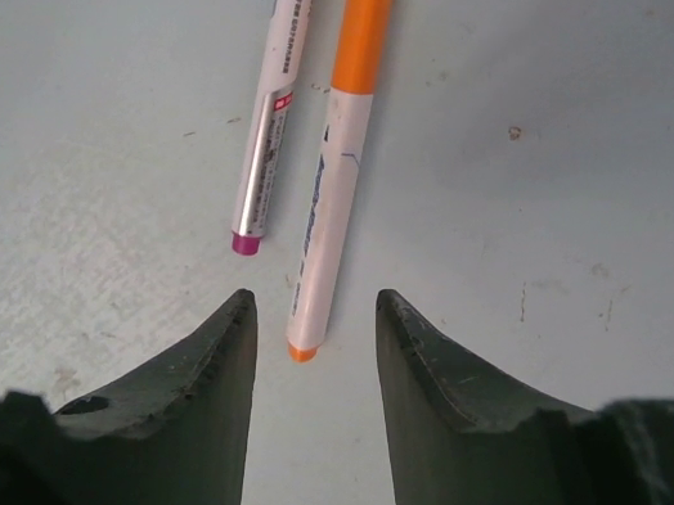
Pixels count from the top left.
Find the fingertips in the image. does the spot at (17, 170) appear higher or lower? Higher
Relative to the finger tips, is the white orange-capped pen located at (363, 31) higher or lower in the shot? Higher
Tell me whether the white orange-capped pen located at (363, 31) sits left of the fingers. Nope
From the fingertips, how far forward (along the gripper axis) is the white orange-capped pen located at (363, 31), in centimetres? 5.6 centimetres
